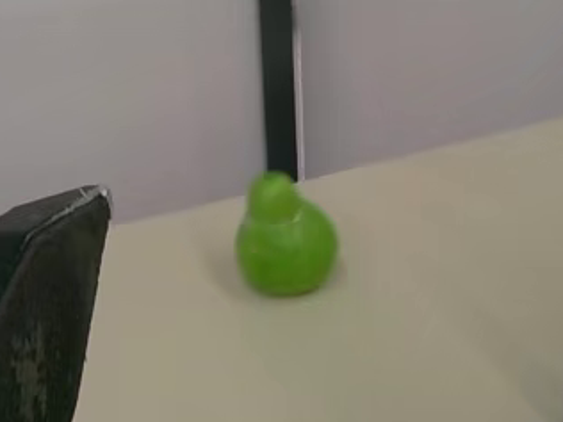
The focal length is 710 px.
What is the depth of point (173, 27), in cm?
68.1
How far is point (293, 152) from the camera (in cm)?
78.2
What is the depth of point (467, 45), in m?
0.804
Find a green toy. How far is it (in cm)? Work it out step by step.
Location: (284, 241)
Edges: (248, 210), (321, 283)
Span in pixels = sqrt((321 - 248)**2 + (283 - 210)**2) = 103 px
Real span ~ 7.3 cm
Distance from the camera = focal length * real span / span in pixels = 710 * 7.3 / 103 = 50.3 cm
